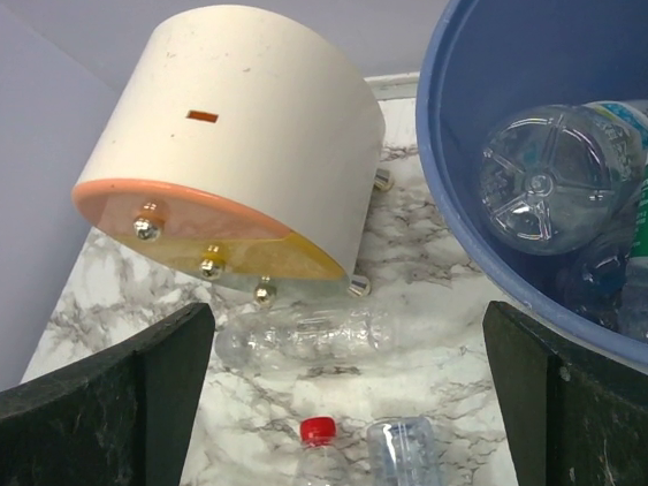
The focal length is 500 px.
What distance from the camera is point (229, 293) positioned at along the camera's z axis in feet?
2.031

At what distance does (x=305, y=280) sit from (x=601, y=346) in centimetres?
33.0

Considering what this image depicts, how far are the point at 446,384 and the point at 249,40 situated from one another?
32.8 centimetres

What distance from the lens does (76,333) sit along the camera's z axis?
745 millimetres

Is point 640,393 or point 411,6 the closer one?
point 640,393

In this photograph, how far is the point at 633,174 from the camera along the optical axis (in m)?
0.205

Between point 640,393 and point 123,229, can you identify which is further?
point 123,229

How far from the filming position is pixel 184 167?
34.6 centimetres

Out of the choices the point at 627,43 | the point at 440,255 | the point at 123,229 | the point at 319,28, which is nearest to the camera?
the point at 627,43

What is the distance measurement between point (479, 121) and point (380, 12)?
1.133 ft

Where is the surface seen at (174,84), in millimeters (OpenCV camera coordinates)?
(-110, -118, 382)

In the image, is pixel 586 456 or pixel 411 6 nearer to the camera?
pixel 586 456

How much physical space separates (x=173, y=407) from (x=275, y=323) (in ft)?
1.317

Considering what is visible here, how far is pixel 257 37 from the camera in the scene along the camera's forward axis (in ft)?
1.274

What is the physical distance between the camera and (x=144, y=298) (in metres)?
0.699

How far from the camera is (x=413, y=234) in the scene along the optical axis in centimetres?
51.6

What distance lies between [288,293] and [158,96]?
0.742 feet

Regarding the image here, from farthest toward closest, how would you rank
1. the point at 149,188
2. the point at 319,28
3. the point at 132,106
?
the point at 319,28 → the point at 132,106 → the point at 149,188

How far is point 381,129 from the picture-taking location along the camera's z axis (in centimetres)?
48.3

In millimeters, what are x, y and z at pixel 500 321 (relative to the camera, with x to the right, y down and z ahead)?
(47, 21, 130)

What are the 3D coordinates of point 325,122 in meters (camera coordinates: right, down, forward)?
(0.002, -0.096, 0.402)

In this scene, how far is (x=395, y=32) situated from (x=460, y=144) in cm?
37.7

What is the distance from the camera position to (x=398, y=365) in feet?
1.526
